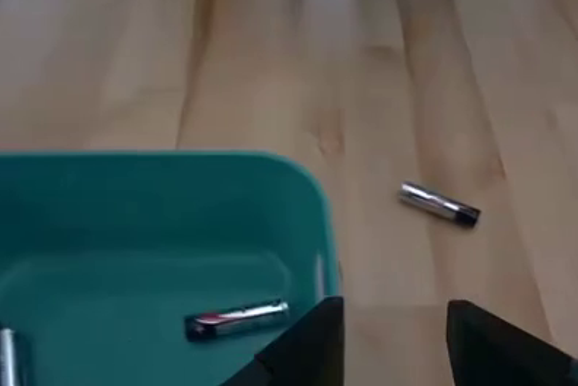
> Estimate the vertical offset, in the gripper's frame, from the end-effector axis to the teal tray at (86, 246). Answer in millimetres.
20 down
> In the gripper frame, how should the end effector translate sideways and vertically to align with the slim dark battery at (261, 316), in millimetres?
49 to the left, then 47 down
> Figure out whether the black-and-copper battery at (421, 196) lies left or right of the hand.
right
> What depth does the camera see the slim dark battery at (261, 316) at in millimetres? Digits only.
203
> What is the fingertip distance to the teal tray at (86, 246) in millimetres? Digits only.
161
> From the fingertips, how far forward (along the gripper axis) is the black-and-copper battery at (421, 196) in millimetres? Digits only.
145
